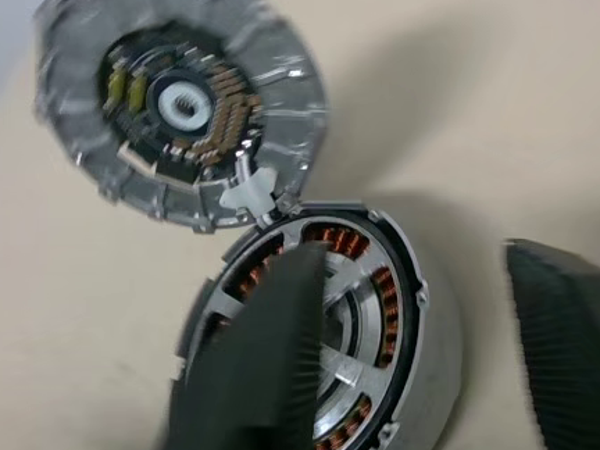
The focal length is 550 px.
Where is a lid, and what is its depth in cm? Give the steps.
Location: (181, 92)
Edge pixels: (37, 31), (319, 147)
Size in the image = sqrt((319 - 37)^2 + (147 - 31)^2) = 305 px
Real size ≈ 8.7 cm
Depth = focal length * real size / size in the image = 550 * 8.7 / 305 = 15.7 cm
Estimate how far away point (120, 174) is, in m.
0.174
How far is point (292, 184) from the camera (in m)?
0.177
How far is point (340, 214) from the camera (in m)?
0.158
